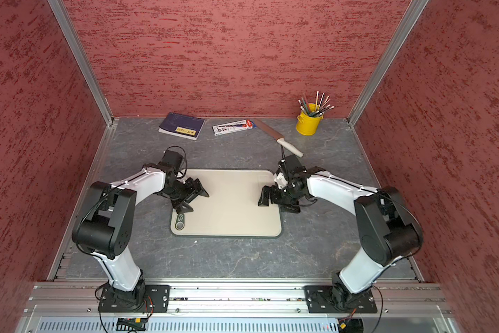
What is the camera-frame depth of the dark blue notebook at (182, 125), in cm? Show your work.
Opposite edges: (164, 120), (201, 130)
True size ~ 18.7 cm
Apparent size = sqrt((201 - 164)**2 + (130 - 120)**2) = 38 px
Focal length ~ 250 px
Depth = focal length * true size / apparent size = 250 * 18.7 / 38 = 123.0 cm
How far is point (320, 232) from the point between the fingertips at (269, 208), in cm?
19.1
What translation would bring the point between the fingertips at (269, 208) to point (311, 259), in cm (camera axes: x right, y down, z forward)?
11.9, 14.5, -9.2
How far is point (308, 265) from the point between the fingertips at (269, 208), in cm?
21.5
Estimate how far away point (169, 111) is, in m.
1.242
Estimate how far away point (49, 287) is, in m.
0.785
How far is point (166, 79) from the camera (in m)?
1.095
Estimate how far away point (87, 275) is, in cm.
79.8
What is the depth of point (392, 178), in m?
0.995
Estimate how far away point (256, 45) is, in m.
0.969
